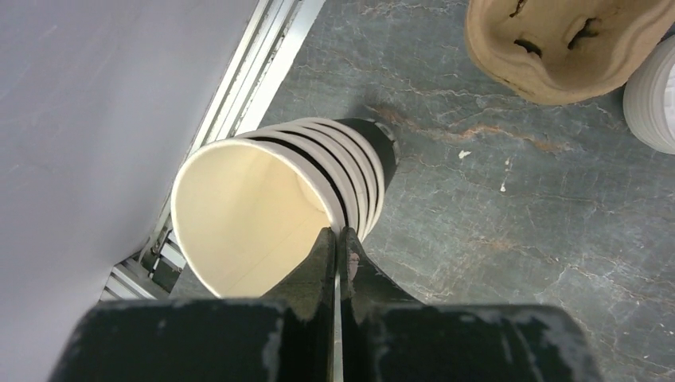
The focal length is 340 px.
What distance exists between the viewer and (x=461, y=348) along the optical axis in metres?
0.031

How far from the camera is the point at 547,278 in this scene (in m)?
0.328

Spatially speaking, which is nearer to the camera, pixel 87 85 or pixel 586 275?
pixel 87 85

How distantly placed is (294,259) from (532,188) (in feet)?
0.756

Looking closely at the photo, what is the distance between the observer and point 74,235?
0.358m

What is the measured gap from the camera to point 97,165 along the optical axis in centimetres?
32.0

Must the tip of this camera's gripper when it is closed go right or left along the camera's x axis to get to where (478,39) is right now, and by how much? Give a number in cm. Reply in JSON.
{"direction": "right", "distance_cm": 8.9}

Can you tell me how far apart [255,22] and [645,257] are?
0.442 metres

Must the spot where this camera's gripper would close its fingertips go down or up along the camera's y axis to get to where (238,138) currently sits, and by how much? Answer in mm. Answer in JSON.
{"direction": "up", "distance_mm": 41}

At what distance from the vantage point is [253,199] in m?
0.199

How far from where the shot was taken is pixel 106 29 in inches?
9.49

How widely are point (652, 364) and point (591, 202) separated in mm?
174

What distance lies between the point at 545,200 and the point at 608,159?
58 millimetres

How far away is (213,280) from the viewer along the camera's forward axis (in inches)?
6.76

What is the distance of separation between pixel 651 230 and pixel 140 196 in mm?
530

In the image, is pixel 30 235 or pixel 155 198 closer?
pixel 30 235

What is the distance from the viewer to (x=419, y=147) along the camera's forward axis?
0.324m

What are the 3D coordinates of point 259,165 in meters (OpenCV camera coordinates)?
(-0.046, -0.015, 0.192)

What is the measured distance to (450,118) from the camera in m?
0.311

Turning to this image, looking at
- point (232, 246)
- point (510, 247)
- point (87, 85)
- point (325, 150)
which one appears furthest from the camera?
point (510, 247)

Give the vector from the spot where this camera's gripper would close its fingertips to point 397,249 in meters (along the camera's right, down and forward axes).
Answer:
(0.059, 0.041, 0.209)

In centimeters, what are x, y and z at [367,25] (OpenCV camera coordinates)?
(2.2, -14.9, 30.7)

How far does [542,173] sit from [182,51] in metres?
0.349

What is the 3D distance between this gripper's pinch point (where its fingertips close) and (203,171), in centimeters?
7.0

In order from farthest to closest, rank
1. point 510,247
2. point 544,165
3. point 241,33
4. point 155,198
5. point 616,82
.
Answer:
point 155,198, point 241,33, point 510,247, point 544,165, point 616,82

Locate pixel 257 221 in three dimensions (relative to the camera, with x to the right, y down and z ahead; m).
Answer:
(-0.050, 0.017, 0.200)
